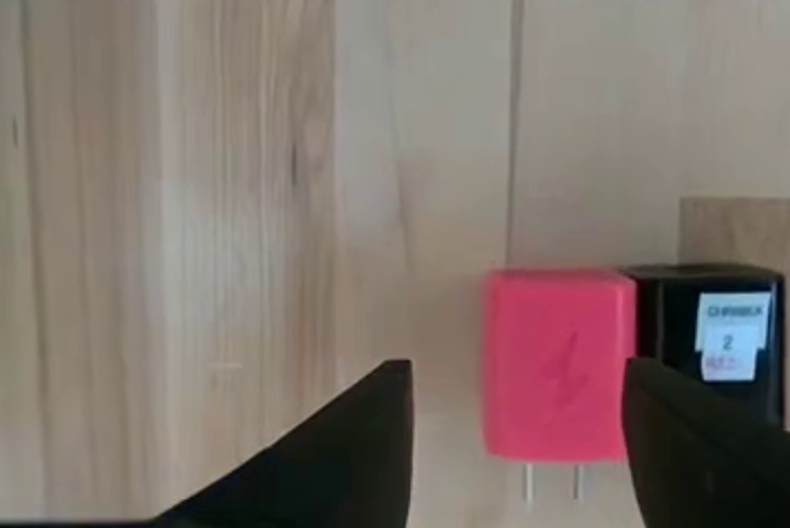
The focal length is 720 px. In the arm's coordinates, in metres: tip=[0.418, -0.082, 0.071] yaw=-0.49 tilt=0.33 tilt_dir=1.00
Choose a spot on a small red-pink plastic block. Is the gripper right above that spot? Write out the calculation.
Small red-pink plastic block: pixel (557, 365)
Spot straight below the gripper: (503, 352)
Gap right in the image ≈ 0.010 m
Gap up in the image ≈ -0.002 m
Image right, in the arm's axes = (cos(yaw), sin(yaw)) = (cos(-0.49), sin(-0.49)) = (0.882, -0.471)
Image up, in the arm's axes = (-sin(yaw), cos(yaw)) = (0.471, 0.882)
Move = gap right × image right + gap up × image up = 0.010 × (0.882, -0.471) + (-0.002) × (0.471, 0.882) = (0.008, -0.006) m
New position = tip + move = (0.418, -0.082) + (0.008, -0.006) = (0.426, -0.088) m
Length of the move = √(0.008² + (-0.006)²) = 0.010 m
Lined up (within 0.02 m)? 0.010 < 0.02, so yes
